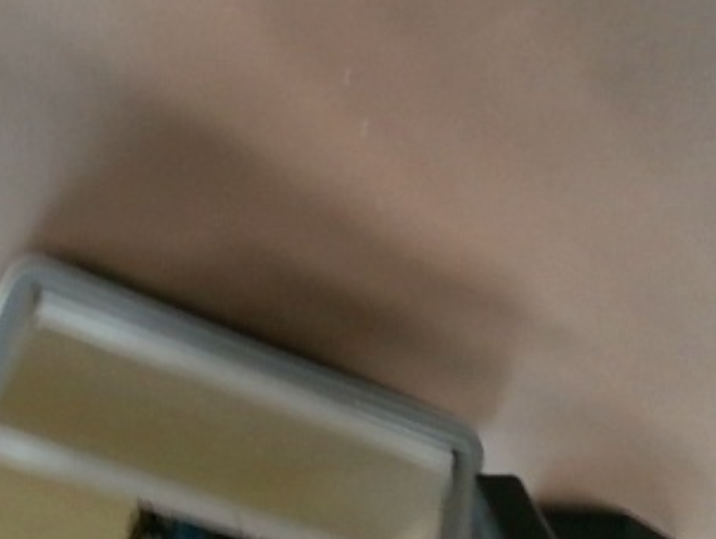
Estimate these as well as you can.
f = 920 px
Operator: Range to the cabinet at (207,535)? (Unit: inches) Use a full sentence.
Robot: The distance from the camera to the cabinet at (207,535) is 19.0 in.
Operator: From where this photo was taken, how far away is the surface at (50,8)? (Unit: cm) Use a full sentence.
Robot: The estimated depth of the surface at (50,8) from the camera is 26.9 cm.
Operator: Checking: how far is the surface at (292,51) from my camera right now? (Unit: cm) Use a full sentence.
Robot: The range from the camera to the surface at (292,51) is 26.4 cm.
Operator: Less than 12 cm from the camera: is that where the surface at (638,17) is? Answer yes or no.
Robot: No
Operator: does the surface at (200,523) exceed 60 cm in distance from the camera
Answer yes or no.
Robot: No
